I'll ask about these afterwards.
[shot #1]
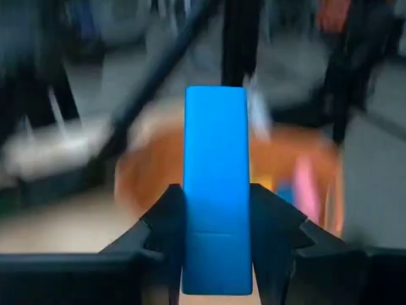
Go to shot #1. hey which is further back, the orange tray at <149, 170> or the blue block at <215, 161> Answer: From the camera's viewpoint, the farther of the orange tray at <149, 170> and the blue block at <215, 161> is the orange tray.
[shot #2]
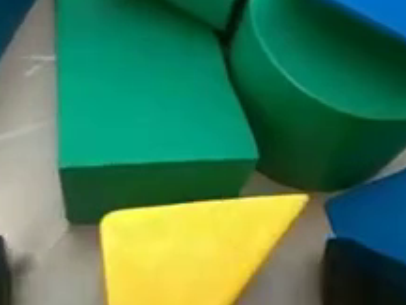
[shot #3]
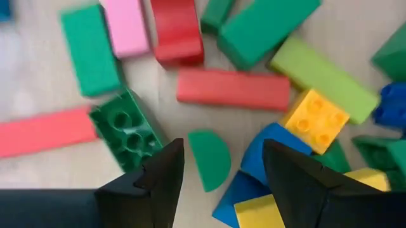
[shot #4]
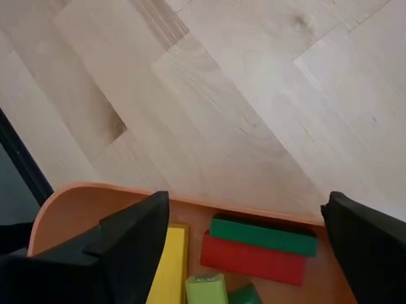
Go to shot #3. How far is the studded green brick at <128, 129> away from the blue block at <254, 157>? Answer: Between the studded green brick at <128, 129> and the blue block at <254, 157>, the distance is 8 centimeters.
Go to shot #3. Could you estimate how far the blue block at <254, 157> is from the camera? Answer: The z-distance from the camera to the blue block at <254, 157> is 13 centimeters.
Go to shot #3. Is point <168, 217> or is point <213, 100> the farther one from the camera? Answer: Out of point <168, 217> and point <213, 100>, the one further from the camera is point <213, 100>.
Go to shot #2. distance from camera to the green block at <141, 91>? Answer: The range from the camera to the green block at <141, 91> is 10 centimeters.
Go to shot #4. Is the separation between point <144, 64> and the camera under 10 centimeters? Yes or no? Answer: no
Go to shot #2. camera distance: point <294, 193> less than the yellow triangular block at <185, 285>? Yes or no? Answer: no
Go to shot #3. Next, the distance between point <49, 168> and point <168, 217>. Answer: The Euclidean distance from point <49, 168> to point <168, 217> measures 13 centimeters.
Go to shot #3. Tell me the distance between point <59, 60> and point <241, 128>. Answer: The Euclidean distance from point <59, 60> to point <241, 128> measures 14 centimeters.
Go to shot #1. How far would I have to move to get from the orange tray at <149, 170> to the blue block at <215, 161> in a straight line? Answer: Going straight from the orange tray at <149, 170> to the blue block at <215, 161> covers 24 centimeters.
